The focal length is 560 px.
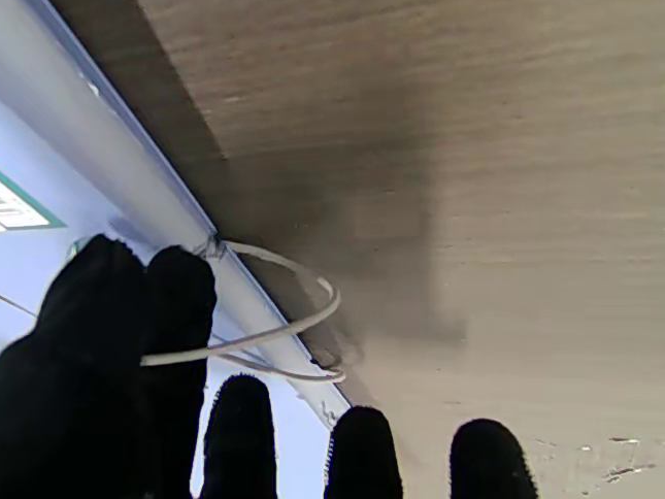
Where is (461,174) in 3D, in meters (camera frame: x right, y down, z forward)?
(0.026, -0.016, 0.127)

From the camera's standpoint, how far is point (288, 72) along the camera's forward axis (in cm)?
11.0

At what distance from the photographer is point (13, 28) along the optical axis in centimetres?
9.0

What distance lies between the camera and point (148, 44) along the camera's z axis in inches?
4.20

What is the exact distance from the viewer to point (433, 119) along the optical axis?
11.6 cm

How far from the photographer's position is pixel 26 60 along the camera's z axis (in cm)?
9.3

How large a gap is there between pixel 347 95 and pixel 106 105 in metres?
0.049

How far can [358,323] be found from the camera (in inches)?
7.44

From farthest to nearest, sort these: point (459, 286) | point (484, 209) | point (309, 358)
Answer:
point (309, 358) > point (459, 286) > point (484, 209)

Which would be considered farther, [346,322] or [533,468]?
[533,468]

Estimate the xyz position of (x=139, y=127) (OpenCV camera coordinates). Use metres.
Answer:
(-0.042, -0.027, 0.119)

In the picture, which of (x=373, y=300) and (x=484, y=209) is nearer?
(x=484, y=209)

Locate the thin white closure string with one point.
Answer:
(290, 327)

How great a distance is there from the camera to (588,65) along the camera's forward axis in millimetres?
103

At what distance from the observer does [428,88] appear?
0.360ft

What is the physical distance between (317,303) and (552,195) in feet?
0.255

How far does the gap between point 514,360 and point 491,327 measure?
24mm

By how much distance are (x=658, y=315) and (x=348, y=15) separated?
117 mm
